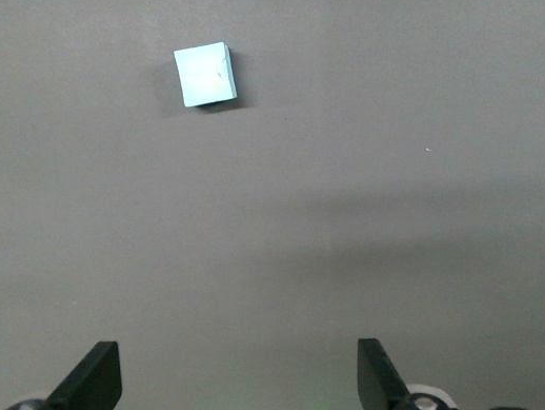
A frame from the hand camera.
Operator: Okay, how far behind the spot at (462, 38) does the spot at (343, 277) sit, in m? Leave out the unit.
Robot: 0.084
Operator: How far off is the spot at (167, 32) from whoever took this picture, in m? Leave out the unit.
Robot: 0.505
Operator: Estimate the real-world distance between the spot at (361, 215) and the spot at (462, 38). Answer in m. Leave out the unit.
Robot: 0.254
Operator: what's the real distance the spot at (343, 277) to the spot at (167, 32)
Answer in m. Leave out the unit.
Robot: 0.405
